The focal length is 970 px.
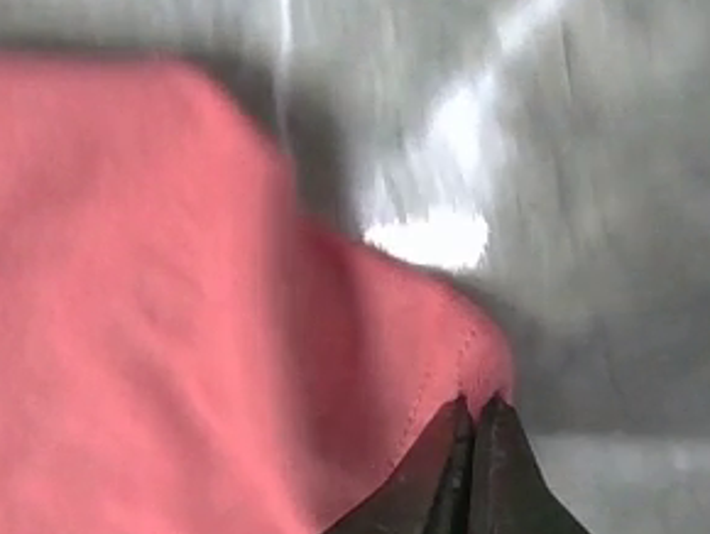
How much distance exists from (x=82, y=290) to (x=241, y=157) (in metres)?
0.039

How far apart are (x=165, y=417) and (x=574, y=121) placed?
0.280 ft

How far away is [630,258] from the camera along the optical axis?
0.439 feet

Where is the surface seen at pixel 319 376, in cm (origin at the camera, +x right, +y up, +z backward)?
(-0.5, -1.7, -15.5)

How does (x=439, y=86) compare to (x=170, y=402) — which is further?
(x=170, y=402)

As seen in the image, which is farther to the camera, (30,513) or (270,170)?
(30,513)

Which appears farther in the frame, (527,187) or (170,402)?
(170,402)

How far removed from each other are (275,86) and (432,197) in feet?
0.088

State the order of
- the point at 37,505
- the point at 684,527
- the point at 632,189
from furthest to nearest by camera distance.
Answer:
the point at 37,505, the point at 684,527, the point at 632,189

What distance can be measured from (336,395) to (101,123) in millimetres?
54

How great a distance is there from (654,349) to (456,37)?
0.053 m

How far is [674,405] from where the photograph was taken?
141 millimetres

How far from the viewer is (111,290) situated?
161 mm

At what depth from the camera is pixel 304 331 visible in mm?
152

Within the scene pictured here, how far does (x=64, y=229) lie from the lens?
159 mm

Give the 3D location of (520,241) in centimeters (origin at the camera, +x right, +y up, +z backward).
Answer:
(2.4, 0.4, -13.8)

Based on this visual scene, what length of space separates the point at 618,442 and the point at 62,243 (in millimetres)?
93

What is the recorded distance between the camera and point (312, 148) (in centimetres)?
14.3

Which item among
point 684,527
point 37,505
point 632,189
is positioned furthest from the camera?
point 37,505

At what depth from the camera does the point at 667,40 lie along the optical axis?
0.120m

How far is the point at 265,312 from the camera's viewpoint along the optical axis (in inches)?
5.92

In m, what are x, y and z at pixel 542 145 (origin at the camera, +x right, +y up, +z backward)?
(0.026, 0.017, -0.131)

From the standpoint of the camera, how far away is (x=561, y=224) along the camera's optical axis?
135mm
